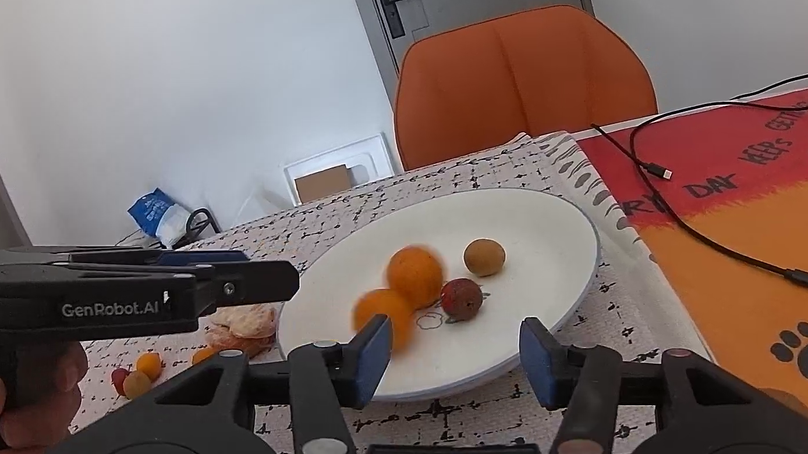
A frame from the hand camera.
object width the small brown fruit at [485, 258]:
2.7 centimeters.
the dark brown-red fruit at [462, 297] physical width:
2.5 centimeters.
